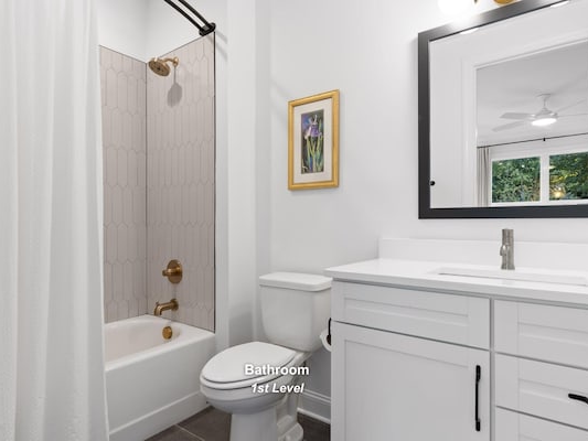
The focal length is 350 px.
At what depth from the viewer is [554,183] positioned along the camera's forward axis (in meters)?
1.37

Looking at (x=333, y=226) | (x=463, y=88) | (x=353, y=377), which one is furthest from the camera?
(x=333, y=226)

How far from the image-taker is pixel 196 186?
7.18 ft

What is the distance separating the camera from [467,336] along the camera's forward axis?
1.07m

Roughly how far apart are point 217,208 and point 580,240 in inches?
65.0

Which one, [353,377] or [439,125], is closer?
[353,377]

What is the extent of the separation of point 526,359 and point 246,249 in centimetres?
145

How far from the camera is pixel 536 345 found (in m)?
0.97

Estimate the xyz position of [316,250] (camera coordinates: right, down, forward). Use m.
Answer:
(0.12, 0.17, 1.96)

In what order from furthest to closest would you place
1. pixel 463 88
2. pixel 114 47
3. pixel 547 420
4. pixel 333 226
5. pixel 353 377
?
pixel 114 47 → pixel 333 226 → pixel 463 88 → pixel 353 377 → pixel 547 420

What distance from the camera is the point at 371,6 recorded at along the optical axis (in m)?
1.77

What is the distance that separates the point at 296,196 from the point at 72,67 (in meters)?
1.22

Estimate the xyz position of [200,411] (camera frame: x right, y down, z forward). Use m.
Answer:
(-0.53, 1.07, 1.96)

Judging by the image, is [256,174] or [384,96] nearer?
[384,96]

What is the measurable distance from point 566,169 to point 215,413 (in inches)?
79.1

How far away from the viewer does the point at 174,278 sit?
7.44ft

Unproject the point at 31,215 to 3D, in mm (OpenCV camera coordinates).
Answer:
(-818, -16, 1063)

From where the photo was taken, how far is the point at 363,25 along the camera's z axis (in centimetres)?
179

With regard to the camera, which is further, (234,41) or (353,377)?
(234,41)

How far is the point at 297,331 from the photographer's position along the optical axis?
1709 millimetres

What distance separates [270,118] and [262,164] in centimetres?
29

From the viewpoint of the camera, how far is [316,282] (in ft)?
5.62

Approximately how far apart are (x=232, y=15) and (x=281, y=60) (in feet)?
1.20
